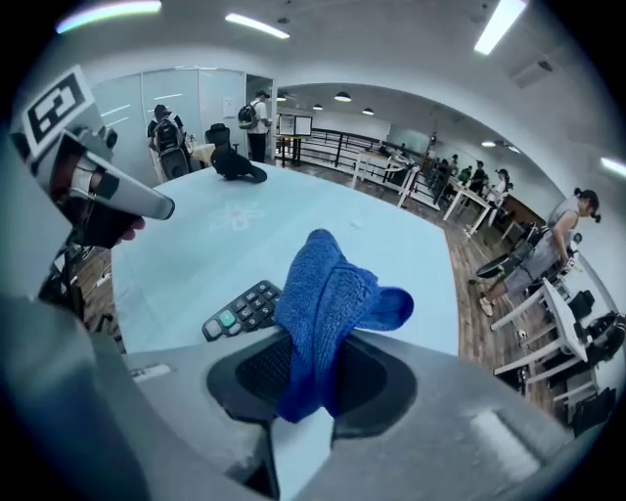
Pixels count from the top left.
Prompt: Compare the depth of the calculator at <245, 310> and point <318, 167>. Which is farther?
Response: point <318, 167>

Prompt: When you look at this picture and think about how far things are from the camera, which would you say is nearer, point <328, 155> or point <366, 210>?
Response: point <366, 210>

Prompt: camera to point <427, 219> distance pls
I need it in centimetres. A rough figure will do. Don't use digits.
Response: two hundred twenty-seven centimetres

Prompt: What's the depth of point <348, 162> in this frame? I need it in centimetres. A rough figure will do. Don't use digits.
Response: three hundred fifty-four centimetres

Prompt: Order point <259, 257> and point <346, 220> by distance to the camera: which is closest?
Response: point <259, 257>

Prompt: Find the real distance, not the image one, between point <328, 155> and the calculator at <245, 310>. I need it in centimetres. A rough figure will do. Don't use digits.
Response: four hundred forty centimetres

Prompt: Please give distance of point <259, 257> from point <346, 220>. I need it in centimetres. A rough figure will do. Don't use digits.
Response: twenty-six centimetres

